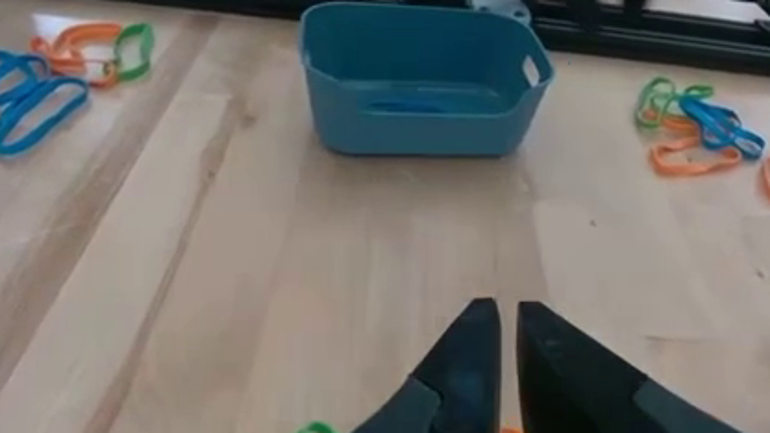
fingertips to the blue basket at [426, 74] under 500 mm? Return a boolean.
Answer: True
